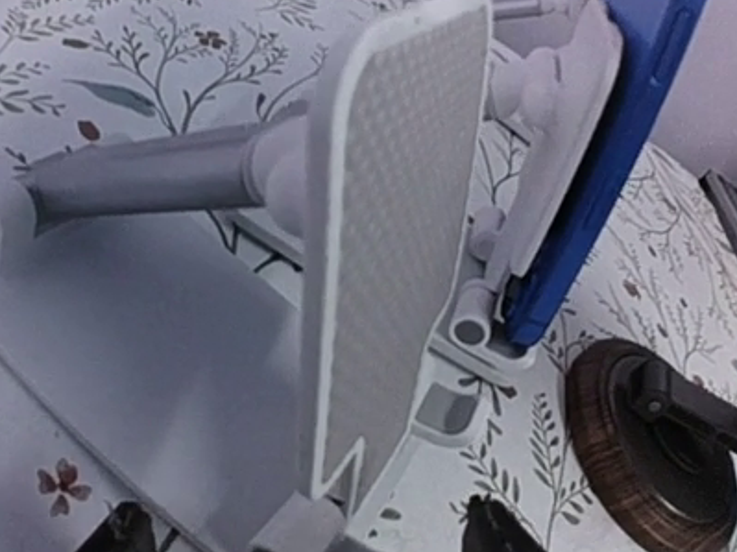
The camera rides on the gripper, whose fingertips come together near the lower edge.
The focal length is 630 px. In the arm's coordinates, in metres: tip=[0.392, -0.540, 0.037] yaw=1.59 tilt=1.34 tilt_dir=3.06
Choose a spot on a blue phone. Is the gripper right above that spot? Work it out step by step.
Blue phone: at (647, 58)
Where the gripper would land: (289, 548)
Offset right in the image ≈ 0.046 m
Offset up in the image ≈ 0.075 m
Image right, in the arm's axes = (cos(yaw), sin(yaw)) = (cos(1.59), sin(1.59)) = (-0.019, 1.000)
Image up, in the arm's axes = (-sin(yaw), cos(yaw)) = (-1.000, -0.019)
Move = offset right · image right + offset up · image up = 0.046 · (-0.019, 1.000) + 0.075 · (-1.000, -0.019) = (-0.076, 0.045) m
Target = tip + move = (0.392, -0.540) + (-0.076, 0.045) = (0.316, -0.495) m
Distance to move = √((-0.076)² + 0.045²) = 0.088 m
Lined up (within 0.02 m)? 0.088 ≥ 0.02, so no
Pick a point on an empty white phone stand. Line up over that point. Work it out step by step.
Empty white phone stand: at (388, 244)
Where the gripper would land: (289, 548)
Offset right in the image ≈ -0.009 m (measured parallel to the ground, though from here the point appears right of the landing spot)
Offset up in the image ≈ 0.022 m
Image right, in the arm's axes = (cos(yaw), sin(yaw)) = (cos(1.59), sin(1.59)) = (-0.019, 1.000)
Image up, in the arm's axes = (-sin(yaw), cos(yaw)) = (-1.000, -0.019)
Move = offset right · image right + offset up · image up = -0.009 · (-0.019, 1.000) + 0.022 · (-1.000, -0.019) = (-0.022, -0.009) m
Target = tip + move = (0.392, -0.540) + (-0.022, -0.009) = (0.370, -0.549) m
Distance to move = √((-0.022)² + (-0.009)²) = 0.024 m
Lined up to begin with (within 0.02 m)? 0.024 ≥ 0.02, so no
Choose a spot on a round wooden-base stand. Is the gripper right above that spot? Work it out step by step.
Round wooden-base stand: at (656, 447)
Where the gripper would land: (289, 548)
Offset right in the image ≈ 0.137 m
Offset up in the image ≈ 0.049 m
Image right, in the arm's axes = (cos(yaw), sin(yaw)) = (cos(1.59), sin(1.59)) = (-0.019, 1.000)
Image up, in the arm's axes = (-sin(yaw), cos(yaw)) = (-1.000, -0.019)
Move = offset right · image right + offset up · image up = 0.137 · (-0.019, 1.000) + 0.049 · (-1.000, -0.019) = (-0.052, 0.136) m
Target = tip + move = (0.392, -0.540) + (-0.052, 0.136) = (0.340, -0.404) m
Distance to move = √((-0.052)² + 0.136²) = 0.146 m
Lined up (within 0.02 m)? 0.146 ≥ 0.02, so no
